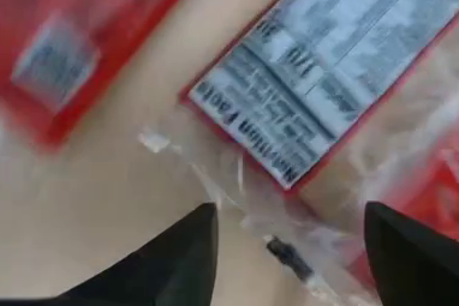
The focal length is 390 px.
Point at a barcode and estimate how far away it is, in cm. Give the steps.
Position in the image: (60, 58)
Edges: (35, 95), (80, 32)
Size in the image = √((80 − 35)² + (95 − 32)²) = 77 px
Physical size ≈ 1.7 cm
Distance from the camera = focal length × physical size ÷ size in the image = 390 × 1.7 ÷ 77 = 8.6 cm
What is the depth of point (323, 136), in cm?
10.9
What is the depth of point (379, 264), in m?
0.10
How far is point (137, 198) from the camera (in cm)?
11.0
